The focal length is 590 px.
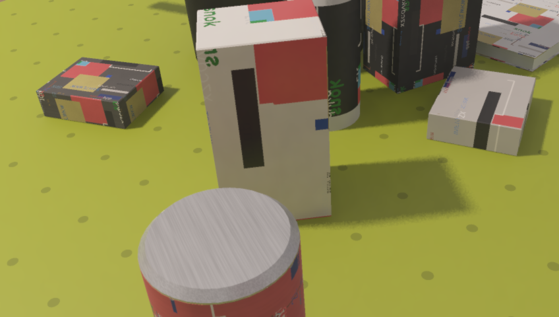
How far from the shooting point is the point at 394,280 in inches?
15.12

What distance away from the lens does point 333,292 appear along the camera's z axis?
380mm

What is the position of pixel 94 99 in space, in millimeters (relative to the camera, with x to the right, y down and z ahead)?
(-170, -54, 548)

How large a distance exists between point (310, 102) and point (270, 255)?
148mm

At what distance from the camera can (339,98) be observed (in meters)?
0.513

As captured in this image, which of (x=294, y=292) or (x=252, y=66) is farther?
(x=252, y=66)

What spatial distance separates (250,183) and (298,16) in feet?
0.385

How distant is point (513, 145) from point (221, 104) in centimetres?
24.7

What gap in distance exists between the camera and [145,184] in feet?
1.593

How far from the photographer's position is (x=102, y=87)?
22.26 inches

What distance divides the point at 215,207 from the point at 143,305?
13.3 centimetres

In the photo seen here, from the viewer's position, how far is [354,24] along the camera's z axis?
0.483 m

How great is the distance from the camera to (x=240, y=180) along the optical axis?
1.345 feet

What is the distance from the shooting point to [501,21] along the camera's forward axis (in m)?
0.655

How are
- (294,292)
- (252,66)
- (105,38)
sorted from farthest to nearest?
(105,38)
(252,66)
(294,292)

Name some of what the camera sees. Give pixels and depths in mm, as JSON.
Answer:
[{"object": "box", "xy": [482, 109], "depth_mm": 492}]

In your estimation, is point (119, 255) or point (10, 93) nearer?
point (119, 255)

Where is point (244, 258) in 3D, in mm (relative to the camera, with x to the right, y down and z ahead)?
(-15, 43, 255)
